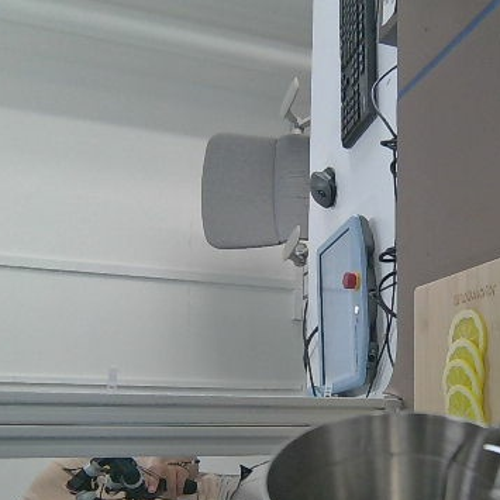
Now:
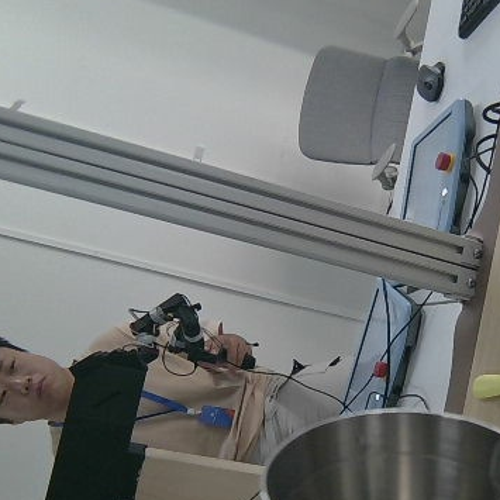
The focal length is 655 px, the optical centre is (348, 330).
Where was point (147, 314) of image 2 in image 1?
[81, 470]
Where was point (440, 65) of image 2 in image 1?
[329, 171]
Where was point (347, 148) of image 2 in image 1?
[254, 232]
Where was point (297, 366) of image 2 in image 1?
[245, 471]
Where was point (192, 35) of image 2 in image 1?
[78, 141]
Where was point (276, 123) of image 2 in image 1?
[179, 212]
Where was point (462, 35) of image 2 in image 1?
[346, 146]
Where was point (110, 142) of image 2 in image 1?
[21, 397]
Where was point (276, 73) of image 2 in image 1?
[170, 164]
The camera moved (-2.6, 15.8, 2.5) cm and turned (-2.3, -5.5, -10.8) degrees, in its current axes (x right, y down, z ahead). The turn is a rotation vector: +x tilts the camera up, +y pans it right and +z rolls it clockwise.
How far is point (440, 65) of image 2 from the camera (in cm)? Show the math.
Same point in image 1: (329, 171)
Lens distortion: small
Corrected for the turn = (329, 171) rotated by (2.3, 5.5, 10.8) degrees = (425, 147)
Shift in y = 147 − 65 = 82 px
Pixels from centre = 147 − 330 = -183 px
Depth = (focal length × move down − pixels from centre × move ahead) / shift = (655 × 15.8 − (-183) × 2.5) / 82 = (10349 − (-457.5)) / 82 = 10806.5 / 82 = 131.8 cm
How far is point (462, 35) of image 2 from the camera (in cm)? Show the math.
Same point in image 1: (346, 146)
Lens distortion: small
Corrected for the turn = (346, 146) rotated by (2.3, 5.5, 10.8) degrees = (447, 125)
Shift in y = 125 − 35 = 90 px
Pixels from centre = 125 − 330 = -205 px
Depth = (focal length × move down − pixels from centre × move ahead) / shift = (655 × 15.8 − (-205) × 2.5) / 90 = (10349 − (-512.5)) / 90 = 10861.5 / 90 = 120.7 cm
